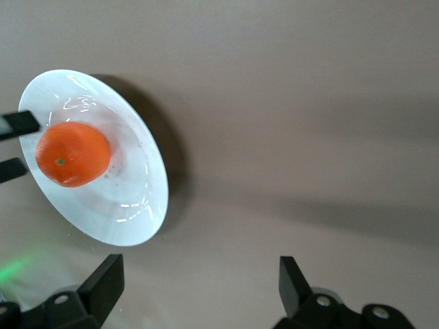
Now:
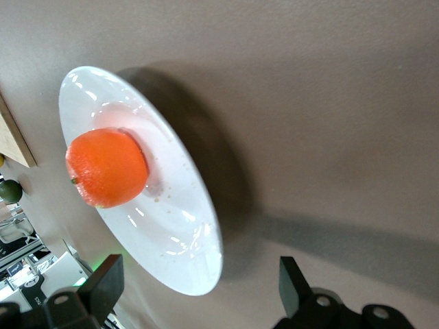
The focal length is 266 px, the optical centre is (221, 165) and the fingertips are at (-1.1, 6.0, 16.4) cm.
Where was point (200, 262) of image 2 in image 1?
[146, 216]
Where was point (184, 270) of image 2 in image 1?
[130, 227]
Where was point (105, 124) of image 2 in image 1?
[68, 118]
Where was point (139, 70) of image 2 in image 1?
[105, 77]
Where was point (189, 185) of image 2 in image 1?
[142, 162]
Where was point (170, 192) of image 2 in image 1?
[121, 169]
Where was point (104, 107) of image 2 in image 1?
[68, 104]
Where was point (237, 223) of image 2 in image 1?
[173, 187]
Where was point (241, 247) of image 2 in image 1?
[175, 204]
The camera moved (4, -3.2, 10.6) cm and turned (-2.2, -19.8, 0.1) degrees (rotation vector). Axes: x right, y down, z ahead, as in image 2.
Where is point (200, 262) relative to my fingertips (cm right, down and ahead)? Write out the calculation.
Same point in image 1: (146, 216)
Lens distortion: small
Corrected for the turn = (146, 216) rotated by (2.2, 19.8, -0.1) degrees = (240, 204)
Parallax in y = 204 - 262 = -58 px
Pixels from centre = 204 - 165 = 39 px
Depth = (focal length × move down - pixels from centre × move ahead) / parallax = (266 × (-3.2) - 39 × 10.6) / (-58) = (-851.2 - 413.4) / (-58) = -1264.6 / (-58) = 21.8 cm
Right of the camera = (x - centre x) × depth / focal length = (200 - 221) × 21.8 / 266 = -1.7 cm
Down from the camera = (y - centre y) × depth / focal length = (262 - 165) × 21.8 / 266 = 7.9 cm
Offset = (right, down, depth) - fingertips = (-1.7, 7.9, 21.8) - (-1.1, 6.0, 16.4) = (-0.6, 1.9, 5.4) cm
Between the fingers? no
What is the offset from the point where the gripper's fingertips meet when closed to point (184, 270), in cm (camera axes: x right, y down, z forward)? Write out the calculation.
Same point in image 1: (130, 227)
Lens distortion: small
Corrected for the turn = (130, 227) rotated by (2.2, 19.8, -0.1) degrees = (226, 213)
Parallax in y = 213 - 270 = -57 px
Pixels from centre = 213 - 165 = 48 px
Depth = (focal length × move down - pixels from centre × move ahead) / parallax = (266 × (-3.2) - 48 × 10.6) / (-57) = (-851.2 - 508.8) / (-57) = -1360 / (-57) = 23.9 cm
Right of the camera = (x - centre x) × depth / focal length = (184 - 221) × 23.9 / 266 = -3.3 cm
Down from the camera = (y - centre y) × depth / focal length = (270 - 165) × 23.9 / 266 = 9.4 cm
Offset = (right, down, depth) - fingertips = (-3.3, 9.4, 23.9) - (-1.1, 6.0, 16.4) = (-2.2, 3.4, 7.5) cm
Between the fingers? no
